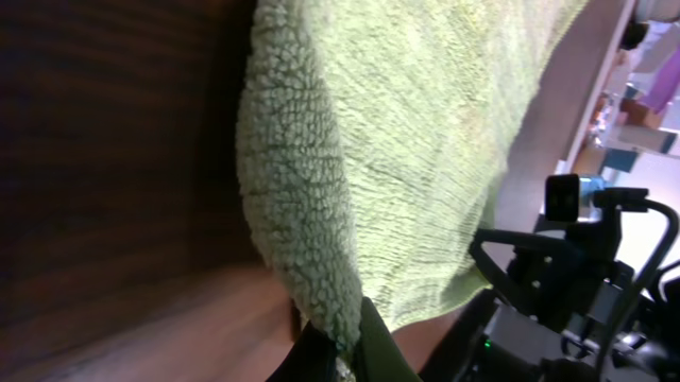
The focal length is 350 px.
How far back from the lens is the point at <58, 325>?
6.9 centimeters.
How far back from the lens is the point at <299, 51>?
8.3 centimeters.
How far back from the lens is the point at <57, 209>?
6.2 centimeters.
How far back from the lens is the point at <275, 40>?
8.0 centimeters.
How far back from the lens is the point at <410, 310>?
20.9 centimeters.
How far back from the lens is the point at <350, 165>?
12.6 centimeters.
